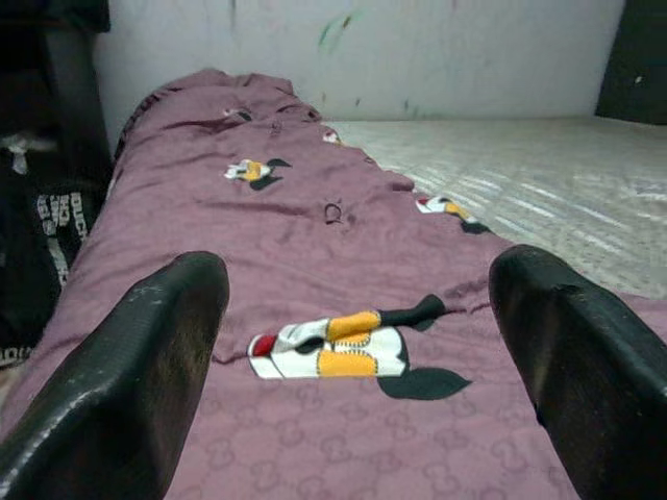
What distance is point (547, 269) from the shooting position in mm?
84

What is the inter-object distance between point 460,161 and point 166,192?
0.597 metres

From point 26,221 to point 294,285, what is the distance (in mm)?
829

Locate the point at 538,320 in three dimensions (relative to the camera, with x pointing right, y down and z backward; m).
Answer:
(0.038, 0.014, -0.081)

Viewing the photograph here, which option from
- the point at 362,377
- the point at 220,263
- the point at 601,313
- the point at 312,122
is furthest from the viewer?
the point at 312,122

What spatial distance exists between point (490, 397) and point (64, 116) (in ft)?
3.295

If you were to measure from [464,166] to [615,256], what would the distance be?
16.61 inches

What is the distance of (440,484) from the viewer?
7.08 inches

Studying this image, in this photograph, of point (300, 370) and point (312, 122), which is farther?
point (312, 122)

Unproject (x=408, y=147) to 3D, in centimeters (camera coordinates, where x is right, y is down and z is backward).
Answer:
(17.5, -25.0, -104.1)

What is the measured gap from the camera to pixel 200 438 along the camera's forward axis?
0.208m

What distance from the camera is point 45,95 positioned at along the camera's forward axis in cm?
86.6

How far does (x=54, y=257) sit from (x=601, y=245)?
3.287ft

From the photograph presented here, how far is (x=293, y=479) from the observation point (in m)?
0.186

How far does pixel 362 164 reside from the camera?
0.770m

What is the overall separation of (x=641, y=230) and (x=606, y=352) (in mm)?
622

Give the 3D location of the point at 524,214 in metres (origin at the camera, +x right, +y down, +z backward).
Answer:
(0.273, -0.051, -0.615)

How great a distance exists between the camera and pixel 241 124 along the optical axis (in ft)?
3.308

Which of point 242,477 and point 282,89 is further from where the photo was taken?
point 282,89

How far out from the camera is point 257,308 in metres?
0.321

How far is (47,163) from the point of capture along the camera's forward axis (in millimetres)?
908

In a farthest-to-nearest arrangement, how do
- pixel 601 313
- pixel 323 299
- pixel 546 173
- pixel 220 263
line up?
1. pixel 546 173
2. pixel 323 299
3. pixel 220 263
4. pixel 601 313

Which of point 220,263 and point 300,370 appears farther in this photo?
point 300,370
